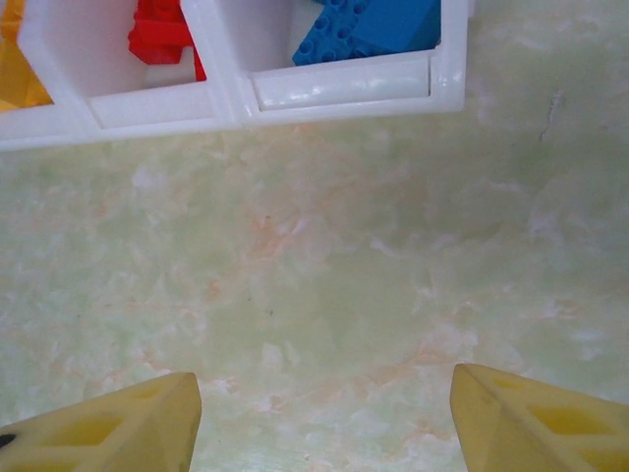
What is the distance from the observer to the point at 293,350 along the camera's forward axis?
0.710ft

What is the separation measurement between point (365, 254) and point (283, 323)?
6.2 cm

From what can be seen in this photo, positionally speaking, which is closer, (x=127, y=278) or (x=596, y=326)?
(x=596, y=326)

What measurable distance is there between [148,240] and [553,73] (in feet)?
0.87

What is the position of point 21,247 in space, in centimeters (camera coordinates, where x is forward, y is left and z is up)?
(31.4, 24.6, -0.9)

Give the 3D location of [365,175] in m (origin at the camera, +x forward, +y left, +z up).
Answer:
(0.220, -0.027, 0.035)

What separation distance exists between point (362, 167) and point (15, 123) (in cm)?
25.6

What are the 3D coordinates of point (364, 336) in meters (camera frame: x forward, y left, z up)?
(0.204, -0.025, -0.053)

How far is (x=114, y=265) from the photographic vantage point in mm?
275

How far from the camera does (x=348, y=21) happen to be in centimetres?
21.4

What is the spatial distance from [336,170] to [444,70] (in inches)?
3.18

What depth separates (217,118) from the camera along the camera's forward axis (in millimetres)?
222

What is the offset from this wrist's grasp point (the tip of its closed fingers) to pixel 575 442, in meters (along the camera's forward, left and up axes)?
(-0.035, -0.038, 0.005)

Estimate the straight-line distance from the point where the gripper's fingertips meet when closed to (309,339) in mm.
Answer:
124

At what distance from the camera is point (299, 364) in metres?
0.21

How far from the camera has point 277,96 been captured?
20.3cm

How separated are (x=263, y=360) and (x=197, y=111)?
0.494 feet

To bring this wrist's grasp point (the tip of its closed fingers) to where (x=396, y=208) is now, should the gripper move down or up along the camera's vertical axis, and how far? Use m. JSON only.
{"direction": "up", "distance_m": 0.052}

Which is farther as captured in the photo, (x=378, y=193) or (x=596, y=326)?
(x=378, y=193)

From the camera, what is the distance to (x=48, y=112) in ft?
0.86

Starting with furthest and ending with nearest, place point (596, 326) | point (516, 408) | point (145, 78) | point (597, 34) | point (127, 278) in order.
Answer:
point (145, 78)
point (127, 278)
point (597, 34)
point (596, 326)
point (516, 408)

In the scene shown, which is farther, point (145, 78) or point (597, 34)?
point (145, 78)

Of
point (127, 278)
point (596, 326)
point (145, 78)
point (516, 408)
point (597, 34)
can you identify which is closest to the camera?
point (516, 408)

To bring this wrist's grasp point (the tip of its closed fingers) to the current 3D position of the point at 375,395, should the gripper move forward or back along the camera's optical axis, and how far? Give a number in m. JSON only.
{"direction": "forward", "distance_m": 0.104}

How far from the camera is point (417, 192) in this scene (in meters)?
0.21

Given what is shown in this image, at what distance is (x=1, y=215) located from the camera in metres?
0.33

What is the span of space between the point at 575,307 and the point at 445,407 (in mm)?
76
